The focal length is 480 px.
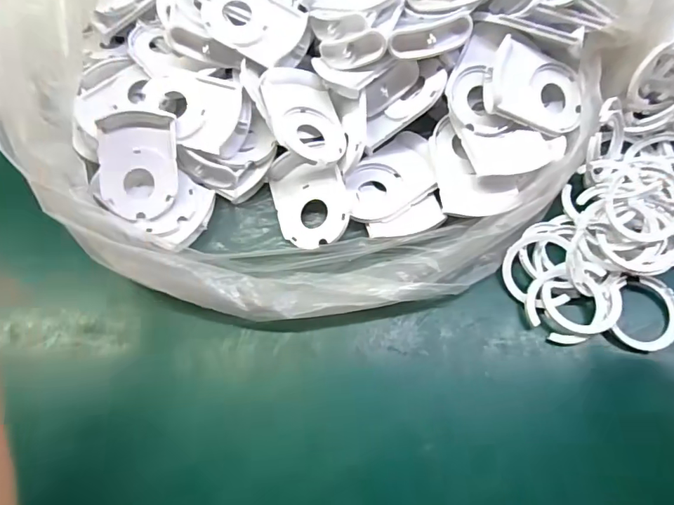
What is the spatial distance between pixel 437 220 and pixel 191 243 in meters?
0.18

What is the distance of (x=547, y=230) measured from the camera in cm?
34.6

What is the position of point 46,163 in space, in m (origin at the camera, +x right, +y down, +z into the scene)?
(-0.193, -0.060, 0.313)

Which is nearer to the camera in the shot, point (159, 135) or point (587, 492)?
point (587, 492)

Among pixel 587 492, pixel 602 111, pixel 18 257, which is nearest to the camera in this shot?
pixel 587 492

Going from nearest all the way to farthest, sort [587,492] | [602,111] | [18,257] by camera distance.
[587,492] < [602,111] < [18,257]

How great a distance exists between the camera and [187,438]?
0.32 m

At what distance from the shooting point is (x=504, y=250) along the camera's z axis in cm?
34.0

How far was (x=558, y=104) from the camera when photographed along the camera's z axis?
371mm

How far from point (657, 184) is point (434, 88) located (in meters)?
0.17

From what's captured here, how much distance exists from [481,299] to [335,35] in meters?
0.23

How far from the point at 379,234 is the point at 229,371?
14.5 cm

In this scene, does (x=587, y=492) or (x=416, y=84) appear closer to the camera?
(x=587, y=492)

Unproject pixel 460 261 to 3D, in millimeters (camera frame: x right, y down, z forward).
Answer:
(86, 6, 331)

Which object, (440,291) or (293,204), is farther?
(293,204)

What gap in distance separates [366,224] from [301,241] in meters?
0.05

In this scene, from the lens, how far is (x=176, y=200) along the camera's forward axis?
0.36 m

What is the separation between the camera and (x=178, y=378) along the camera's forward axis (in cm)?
33.0

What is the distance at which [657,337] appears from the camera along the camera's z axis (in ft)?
1.07

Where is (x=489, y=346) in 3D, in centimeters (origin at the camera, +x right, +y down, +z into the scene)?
(10.4, 6.4, 32.9)

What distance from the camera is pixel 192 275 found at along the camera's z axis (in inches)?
12.53

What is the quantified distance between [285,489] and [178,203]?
21.7 cm

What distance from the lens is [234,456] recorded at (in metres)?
0.31
